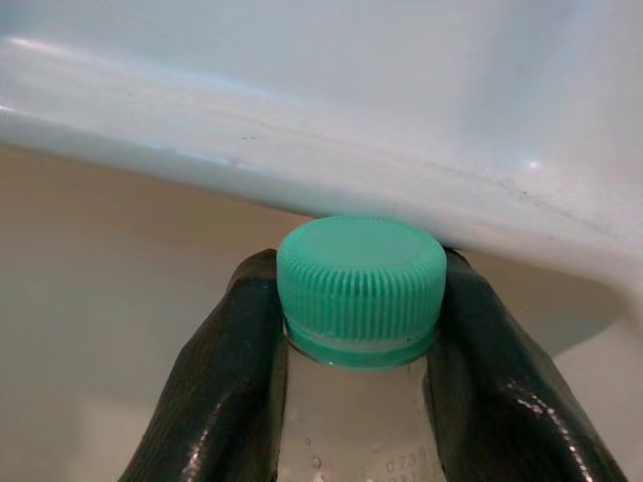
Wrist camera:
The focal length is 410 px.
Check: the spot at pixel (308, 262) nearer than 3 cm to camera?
no

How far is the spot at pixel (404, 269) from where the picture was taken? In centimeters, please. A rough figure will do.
7 cm

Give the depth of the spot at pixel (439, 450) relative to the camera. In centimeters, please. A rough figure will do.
7 cm

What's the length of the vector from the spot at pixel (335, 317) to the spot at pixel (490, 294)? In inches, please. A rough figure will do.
1 in

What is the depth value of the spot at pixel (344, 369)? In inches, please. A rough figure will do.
3 in

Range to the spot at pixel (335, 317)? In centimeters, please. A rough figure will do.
7 cm

